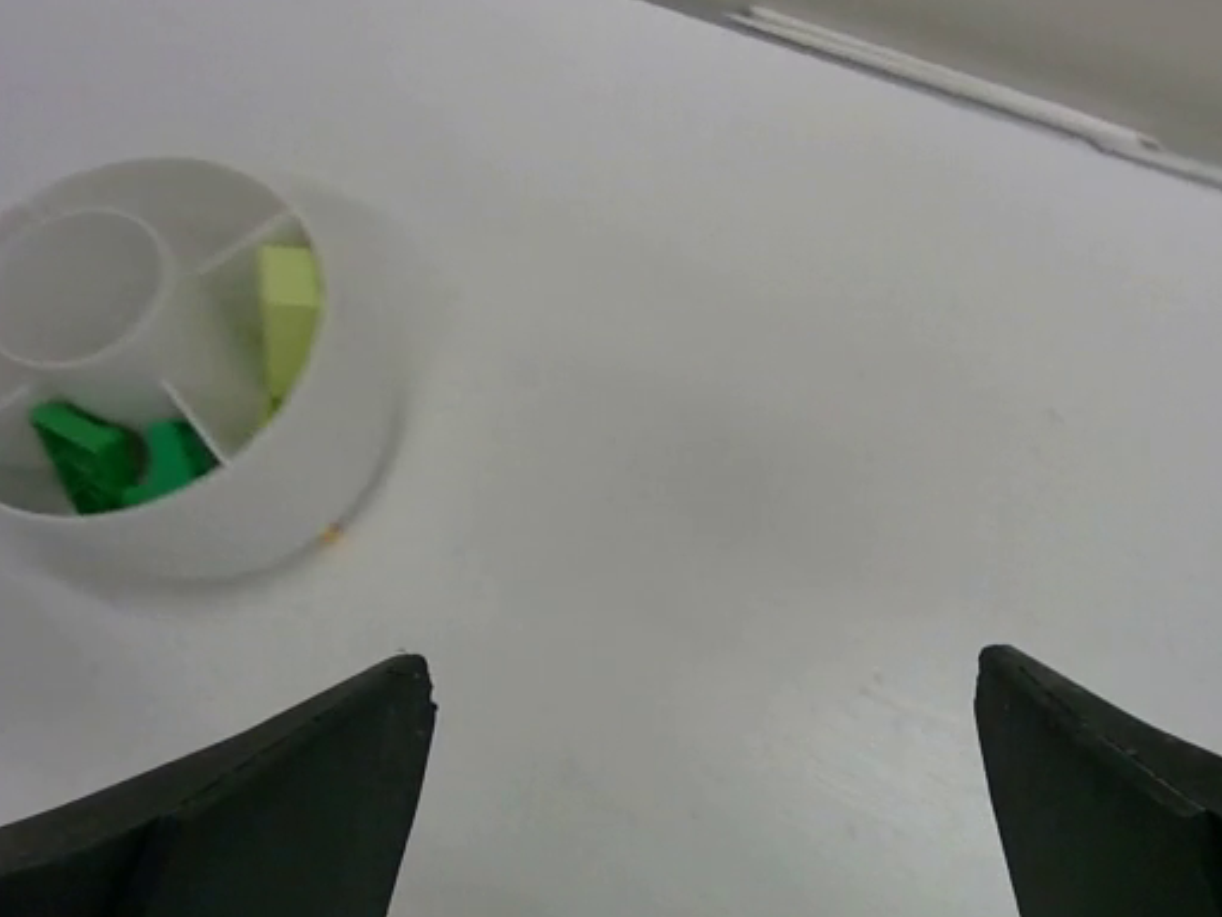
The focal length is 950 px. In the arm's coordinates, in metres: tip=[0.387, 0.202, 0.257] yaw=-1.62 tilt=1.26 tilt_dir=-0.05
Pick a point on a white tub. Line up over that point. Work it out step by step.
White tub: pixel (325, 507)
Going straight down, the gripper lands at: (735, 824)
Offset right in the picture ≈ -0.162 m
Offset up in the picture ≈ 0.120 m
Picture right, in the arm's axes = (cos(yaw), sin(yaw)) = (cos(-1.62), sin(-1.62)) = (-0.049, -0.999)
Picture up, in the arm's axes = (-sin(yaw), cos(yaw)) = (0.999, -0.049)
Move = offset right · picture right + offset up · picture up = -0.162 · (-0.049, -0.999) + 0.120 · (0.999, -0.049) = (0.128, 0.156) m
Goal = tip + move = (0.387, 0.202) + (0.128, 0.156) = (0.515, 0.358) m
Distance to move = √(0.128² + 0.156²) = 0.202 m
Lined up already (within 0.02 m)? 0.202 ≥ 0.02, so no
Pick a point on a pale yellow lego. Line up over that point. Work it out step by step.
Pale yellow lego: pixel (287, 316)
Going straight down, the gripper lands at: (735, 824)
Offset right in the picture ≈ -0.156 m
Offset up in the picture ≈ 0.168 m
Picture right, in the arm's axes = (cos(yaw), sin(yaw)) = (cos(-1.62), sin(-1.62)) = (-0.049, -0.999)
Picture up, in the arm's axes = (-sin(yaw), cos(yaw)) = (0.999, -0.049)
Move = offset right · picture right + offset up · picture up = -0.156 · (-0.049, -0.999) + 0.168 · (0.999, -0.049) = (0.175, 0.148) m
Goal = tip + move = (0.387, 0.202) + (0.175, 0.148) = (0.562, 0.350) m
Distance to move = √(0.175² + 0.148²) = 0.229 m
Lined up already (within 0.02 m)? 0.229 ≥ 0.02, so no
